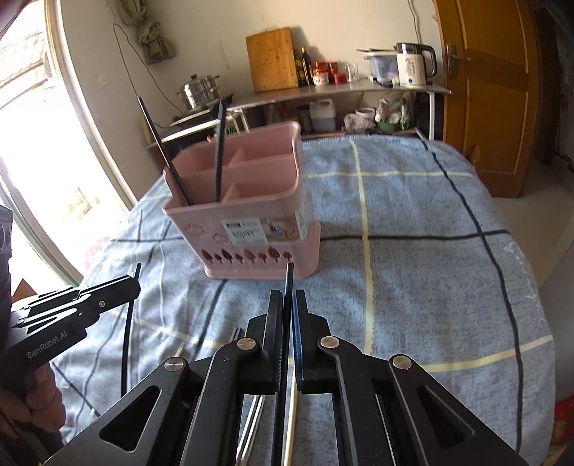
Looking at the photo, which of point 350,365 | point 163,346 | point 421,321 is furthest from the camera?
point 163,346

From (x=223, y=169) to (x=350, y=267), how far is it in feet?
0.56

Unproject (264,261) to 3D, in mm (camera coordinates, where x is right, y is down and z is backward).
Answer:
(-25, 31, -254)

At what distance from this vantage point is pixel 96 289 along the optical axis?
0.411ft

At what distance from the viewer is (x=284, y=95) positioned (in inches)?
43.50

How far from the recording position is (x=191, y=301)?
25.9 centimetres

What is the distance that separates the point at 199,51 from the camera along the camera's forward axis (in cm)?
121.0

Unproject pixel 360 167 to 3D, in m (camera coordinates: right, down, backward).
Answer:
(0.132, -0.117, -0.393)

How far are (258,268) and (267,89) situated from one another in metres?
1.47

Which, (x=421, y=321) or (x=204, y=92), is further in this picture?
(x=204, y=92)

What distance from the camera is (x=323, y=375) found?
6.1cm

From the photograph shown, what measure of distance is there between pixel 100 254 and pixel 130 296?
0.40 meters

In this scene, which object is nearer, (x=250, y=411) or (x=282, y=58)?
(x=250, y=411)

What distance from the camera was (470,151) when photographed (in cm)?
102.3

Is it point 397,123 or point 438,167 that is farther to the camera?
point 397,123

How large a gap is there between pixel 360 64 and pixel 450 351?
1.58 m

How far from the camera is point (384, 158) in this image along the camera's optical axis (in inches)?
15.79

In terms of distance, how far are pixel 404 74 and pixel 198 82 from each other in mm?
1159

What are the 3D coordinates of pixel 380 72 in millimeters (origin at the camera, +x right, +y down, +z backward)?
(525, -905, -998)

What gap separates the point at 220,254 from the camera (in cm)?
25.7

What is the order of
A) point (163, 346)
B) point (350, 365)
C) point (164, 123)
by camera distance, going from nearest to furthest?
point (350, 365) → point (163, 346) → point (164, 123)

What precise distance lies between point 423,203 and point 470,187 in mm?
112

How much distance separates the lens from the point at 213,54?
4.036 feet
